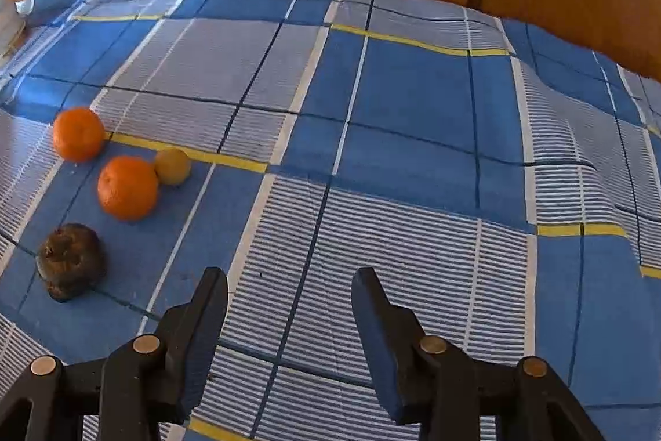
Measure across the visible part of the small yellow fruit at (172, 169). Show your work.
Real size ≈ 2.4 cm
Edge pixels: (172, 147), (172, 185)
Size in pixels = 185 - 147 = 38 px
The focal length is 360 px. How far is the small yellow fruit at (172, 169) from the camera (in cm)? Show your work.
Depth = focal length × real size / size in pixels = 360 × 2.4 / 38 = 22.7 cm
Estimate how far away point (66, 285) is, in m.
0.170
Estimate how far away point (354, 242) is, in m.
0.193
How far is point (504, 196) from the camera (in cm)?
19.7
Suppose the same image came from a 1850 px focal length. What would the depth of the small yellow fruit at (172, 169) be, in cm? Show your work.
Depth = focal length × real size / size in pixels = 1850 × 2.4 / 38 = 116.8 cm
